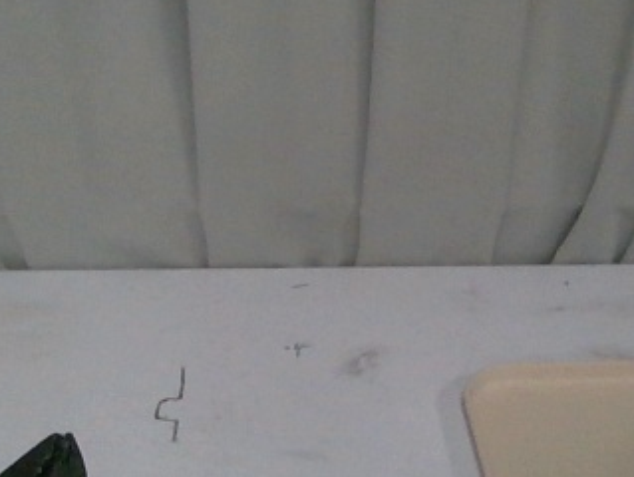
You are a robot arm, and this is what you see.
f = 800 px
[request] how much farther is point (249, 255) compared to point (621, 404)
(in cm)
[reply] Estimated 13.0 cm.
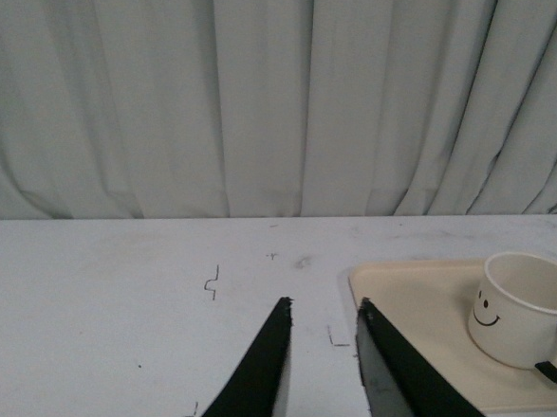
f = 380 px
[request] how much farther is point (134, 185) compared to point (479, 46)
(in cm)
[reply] Estimated 10.2 cm.
